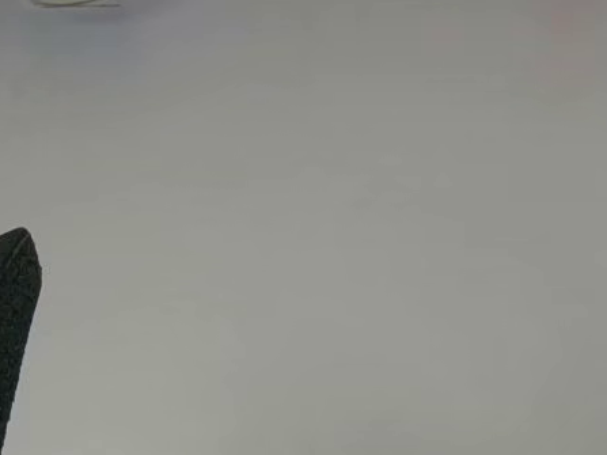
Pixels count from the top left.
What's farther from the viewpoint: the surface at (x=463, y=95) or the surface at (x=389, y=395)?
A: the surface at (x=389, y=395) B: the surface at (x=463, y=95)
B
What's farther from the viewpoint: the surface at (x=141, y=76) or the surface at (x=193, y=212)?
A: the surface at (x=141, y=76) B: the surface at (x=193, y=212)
A
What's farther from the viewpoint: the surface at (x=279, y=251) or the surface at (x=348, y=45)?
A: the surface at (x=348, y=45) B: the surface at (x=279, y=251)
A
